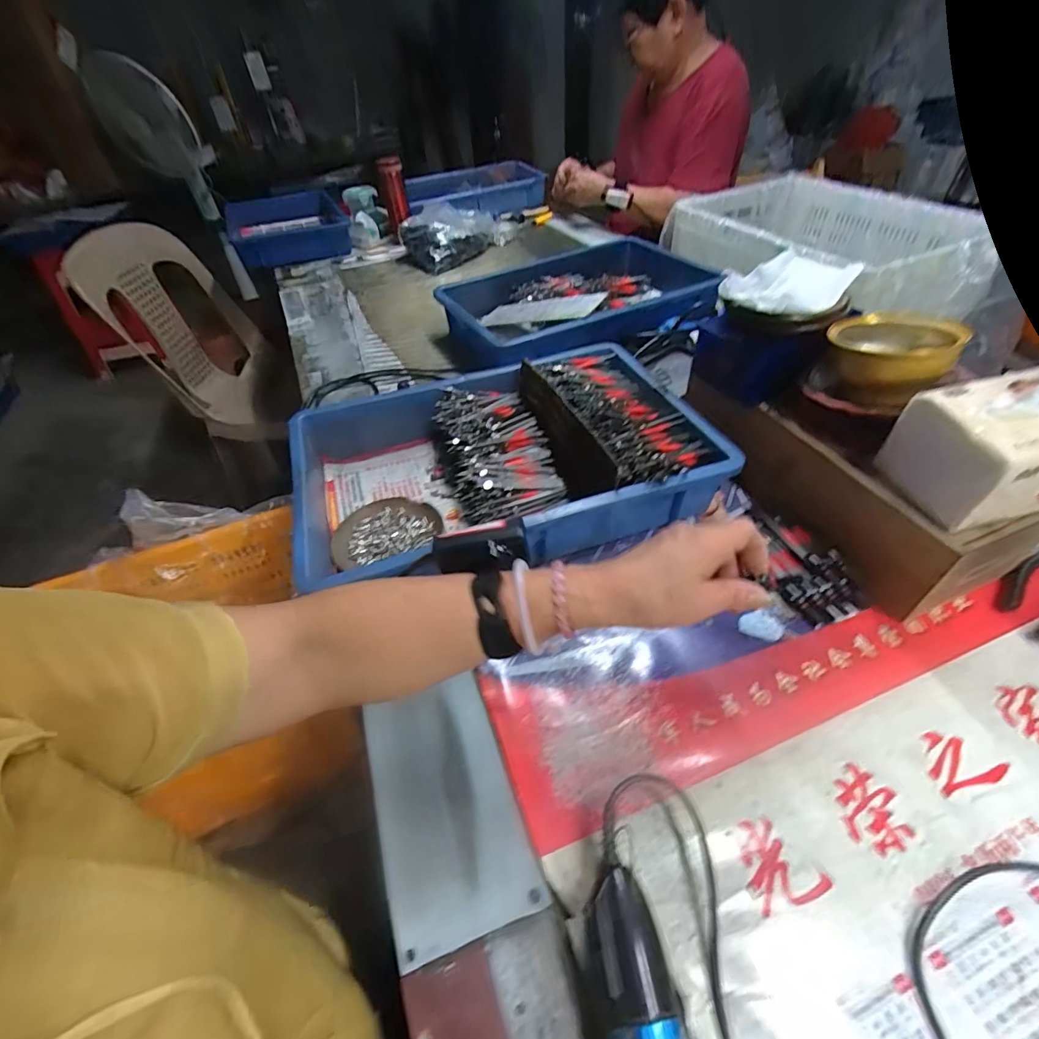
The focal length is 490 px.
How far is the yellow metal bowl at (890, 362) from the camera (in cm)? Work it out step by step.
Endpoints: (826, 337), (971, 337)
Real size ~ 13.0 cm
Size in pixels = 971 - 826 = 145 px
Distance from the camera = focal length * real size / size in pixels = 490 * 13.0 / 145 = 43.9 cm
